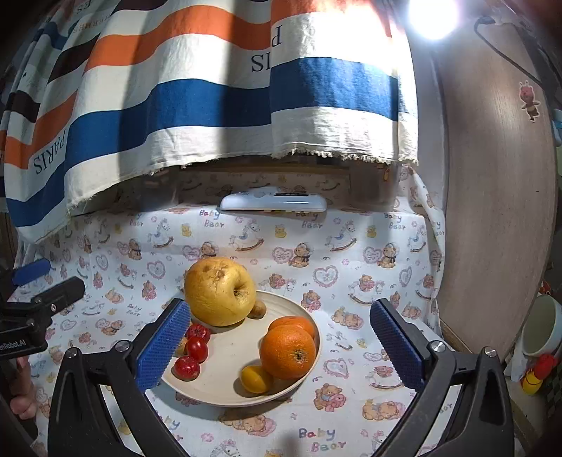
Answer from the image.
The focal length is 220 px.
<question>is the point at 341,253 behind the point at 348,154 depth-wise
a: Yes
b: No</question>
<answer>a: Yes</answer>
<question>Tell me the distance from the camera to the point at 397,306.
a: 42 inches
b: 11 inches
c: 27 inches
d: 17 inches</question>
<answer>b: 11 inches</answer>
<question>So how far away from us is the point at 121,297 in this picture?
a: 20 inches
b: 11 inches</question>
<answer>b: 11 inches</answer>
